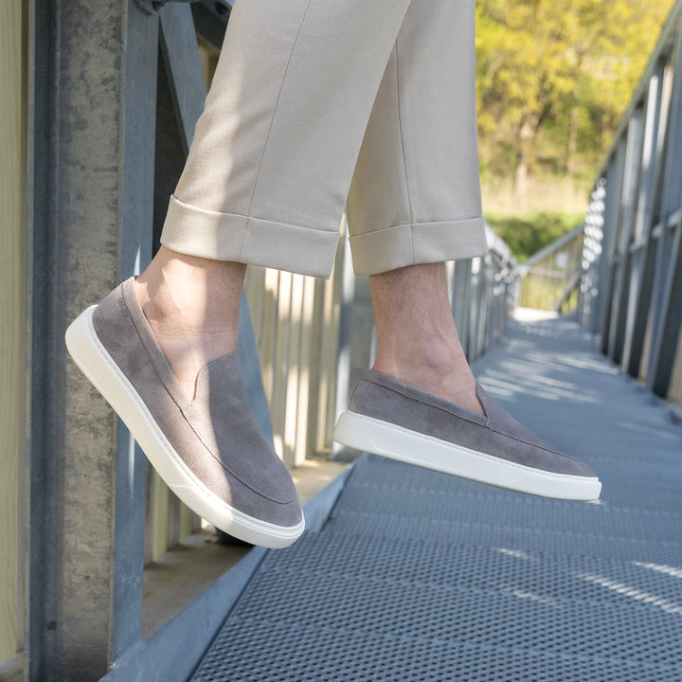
Checking: how far is the shoe sole edge at column 458, row 459 from my camera right now? Round it. Tell me briefly. Looks like 132 centimetres.
what depth is the cuffed trouser hem at column 248, row 240 at
Round it. Tell me briefly. Roughly 107 centimetres.
What's nearer the camera in this picture, the surface at column 91, row 213 or the surface at column 565, row 560? Tell me briefly. The surface at column 91, row 213, I think.
Tell me how far into the scene the taupe suede loafer at column 186, row 425 sits, measured from the camera. Round it. Tell me briefly. Close to 111 centimetres.
Need depth of the surface at column 291, row 23 from the camera. Round it. Tell me briefly. That's 105 centimetres.
